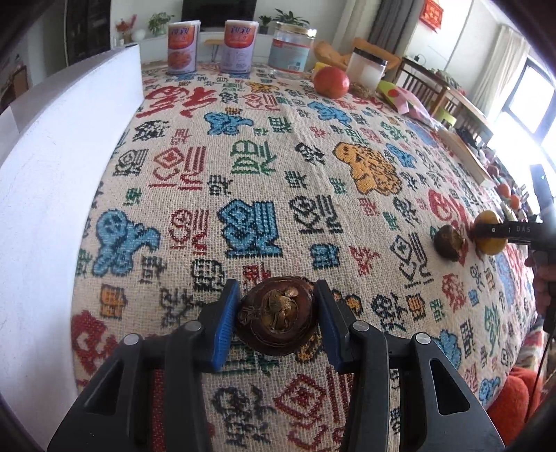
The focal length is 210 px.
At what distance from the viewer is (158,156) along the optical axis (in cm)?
18.2

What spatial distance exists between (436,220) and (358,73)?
0.38 metres

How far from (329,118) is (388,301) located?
10.49 inches

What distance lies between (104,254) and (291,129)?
239 mm

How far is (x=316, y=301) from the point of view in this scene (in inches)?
4.17

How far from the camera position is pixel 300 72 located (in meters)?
0.37

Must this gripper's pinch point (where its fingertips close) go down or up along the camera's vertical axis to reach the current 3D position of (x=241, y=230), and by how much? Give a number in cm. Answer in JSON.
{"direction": "up", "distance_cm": 3.5}

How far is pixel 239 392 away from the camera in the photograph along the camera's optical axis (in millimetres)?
96

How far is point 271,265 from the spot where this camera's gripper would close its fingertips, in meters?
0.02

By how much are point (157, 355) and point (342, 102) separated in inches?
17.71

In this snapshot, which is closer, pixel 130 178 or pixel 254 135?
pixel 130 178

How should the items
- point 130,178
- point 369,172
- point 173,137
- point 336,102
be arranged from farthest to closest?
point 336,102
point 369,172
point 173,137
point 130,178

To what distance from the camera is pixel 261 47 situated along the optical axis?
43.9 centimetres

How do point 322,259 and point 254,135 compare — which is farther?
point 254,135

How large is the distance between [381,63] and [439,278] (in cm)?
46.1

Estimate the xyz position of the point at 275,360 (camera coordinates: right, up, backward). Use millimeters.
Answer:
(0, -78, -111)

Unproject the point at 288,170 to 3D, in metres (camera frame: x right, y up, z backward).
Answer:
(0.013, 0.057, -0.201)

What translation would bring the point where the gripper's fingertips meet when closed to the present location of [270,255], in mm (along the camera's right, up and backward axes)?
(-3, 17, -18)

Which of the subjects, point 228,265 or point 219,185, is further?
point 219,185

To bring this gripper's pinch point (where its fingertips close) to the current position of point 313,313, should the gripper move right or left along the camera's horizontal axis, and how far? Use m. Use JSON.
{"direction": "right", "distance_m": 0.020}

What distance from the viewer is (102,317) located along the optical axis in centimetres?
9.8

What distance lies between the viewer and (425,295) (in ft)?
0.50

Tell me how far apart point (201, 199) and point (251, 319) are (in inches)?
4.18

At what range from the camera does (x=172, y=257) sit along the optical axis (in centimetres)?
13.3

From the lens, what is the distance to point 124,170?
0.541 ft

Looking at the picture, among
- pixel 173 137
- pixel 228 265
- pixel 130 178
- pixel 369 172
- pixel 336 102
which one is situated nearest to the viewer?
pixel 228 265

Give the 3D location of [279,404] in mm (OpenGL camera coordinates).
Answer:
(2, -102, -96)
